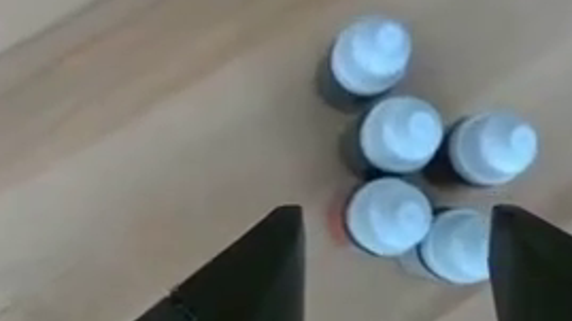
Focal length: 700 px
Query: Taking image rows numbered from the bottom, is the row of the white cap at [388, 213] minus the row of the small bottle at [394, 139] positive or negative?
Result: Negative.
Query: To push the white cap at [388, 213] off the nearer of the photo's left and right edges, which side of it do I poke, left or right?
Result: Left.
